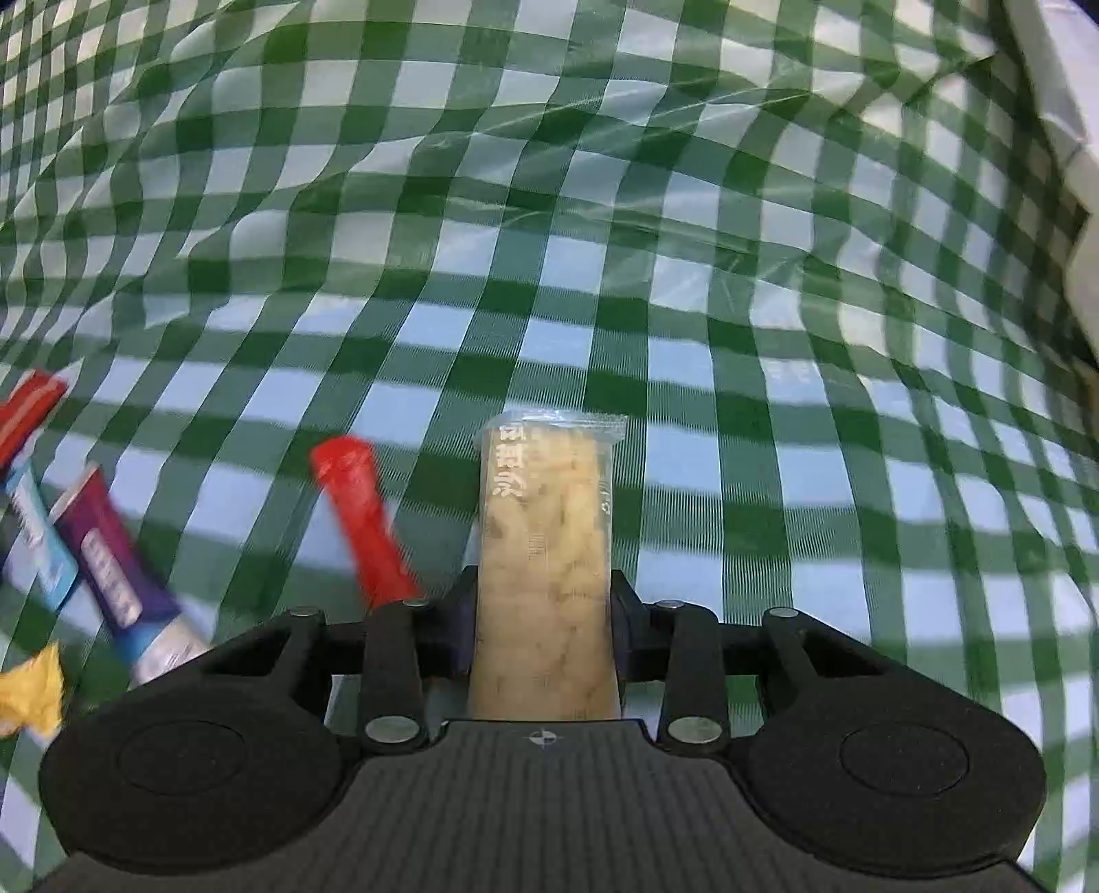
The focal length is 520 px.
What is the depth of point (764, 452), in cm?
20.2
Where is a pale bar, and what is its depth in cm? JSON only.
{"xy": [547, 550], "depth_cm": 12.8}
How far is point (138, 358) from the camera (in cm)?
21.5
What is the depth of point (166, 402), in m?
0.199
